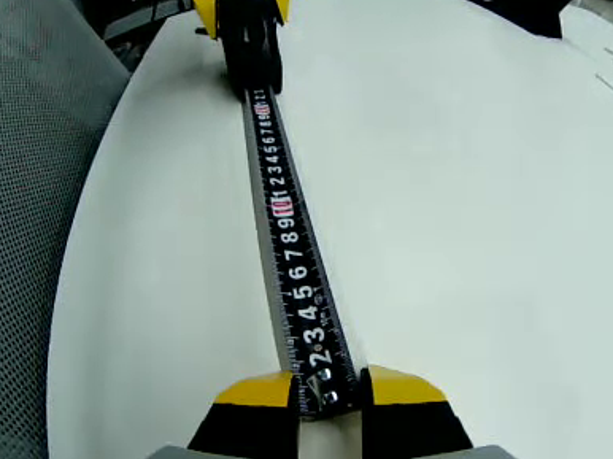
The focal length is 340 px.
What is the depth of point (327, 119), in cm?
23.8
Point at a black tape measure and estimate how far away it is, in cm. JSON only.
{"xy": [302, 307], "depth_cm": 13.8}
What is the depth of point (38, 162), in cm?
19.7
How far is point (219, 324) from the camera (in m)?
0.143
